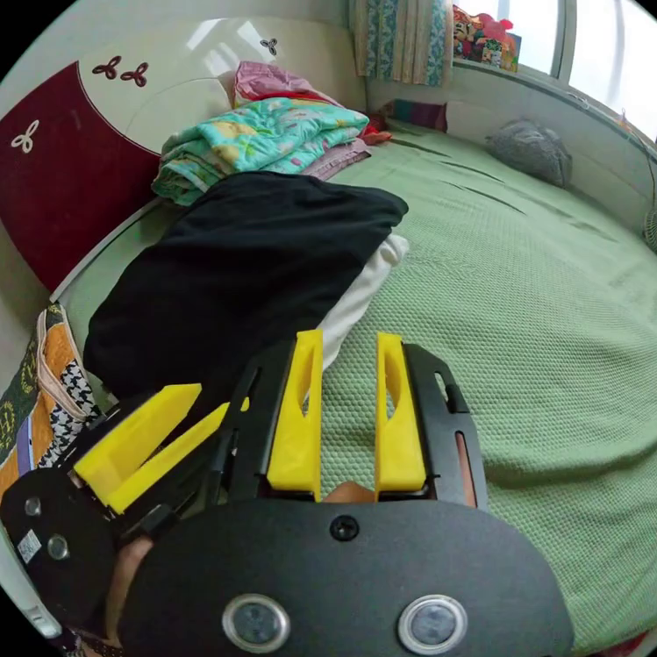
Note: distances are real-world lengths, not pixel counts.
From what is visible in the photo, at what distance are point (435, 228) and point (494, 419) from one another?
349 mm

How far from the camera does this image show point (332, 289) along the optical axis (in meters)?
0.222

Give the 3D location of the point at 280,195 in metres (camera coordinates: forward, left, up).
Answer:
(0.264, 0.059, 0.156)

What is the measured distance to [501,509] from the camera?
6.33 inches

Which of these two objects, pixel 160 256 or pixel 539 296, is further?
pixel 539 296

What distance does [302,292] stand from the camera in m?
0.219

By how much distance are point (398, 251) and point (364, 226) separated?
0.046 meters

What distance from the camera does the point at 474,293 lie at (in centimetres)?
30.5

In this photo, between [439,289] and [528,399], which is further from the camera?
[439,289]

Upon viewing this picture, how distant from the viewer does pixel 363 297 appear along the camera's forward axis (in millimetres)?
232

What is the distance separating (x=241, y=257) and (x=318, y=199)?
115mm

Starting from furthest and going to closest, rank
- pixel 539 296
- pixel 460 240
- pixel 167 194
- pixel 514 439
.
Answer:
pixel 167 194 → pixel 460 240 → pixel 539 296 → pixel 514 439

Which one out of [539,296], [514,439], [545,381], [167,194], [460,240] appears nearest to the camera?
[514,439]

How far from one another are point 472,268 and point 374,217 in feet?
0.655

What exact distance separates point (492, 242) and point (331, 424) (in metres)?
0.424

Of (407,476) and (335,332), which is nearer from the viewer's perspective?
(407,476)

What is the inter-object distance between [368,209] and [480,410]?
0.249m

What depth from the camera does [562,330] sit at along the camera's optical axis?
0.255 m

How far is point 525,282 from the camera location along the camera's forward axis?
1.033ft

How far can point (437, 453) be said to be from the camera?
0.061m

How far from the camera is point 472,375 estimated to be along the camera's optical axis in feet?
0.790

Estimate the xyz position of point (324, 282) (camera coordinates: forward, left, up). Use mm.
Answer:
(223, 4, 43)

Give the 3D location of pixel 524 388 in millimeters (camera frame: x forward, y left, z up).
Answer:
(226, -231, -69)
